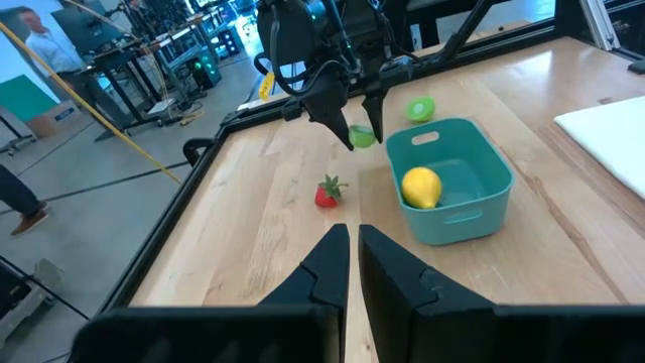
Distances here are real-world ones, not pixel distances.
The vector from point (206, 189) to point (379, 242) has a length of 540 millimetres.
Point (525, 148) appears at a camera distance of 395 millimetres.
The camera sees point (206, 189) at a depth of 581 millimetres.
Of point (21, 156) and point (379, 242), the more distant from the viewpoint is point (21, 156).
The vector from point (179, 30) to point (230, 300) has a length of 4802 millimetres.
The range from the camera to point (67, 198) is 3043 millimetres.
The estimated depth of point (179, 30) from the camera is 4252 millimetres.
The camera depth at point (230, 300) is 355 millimetres.
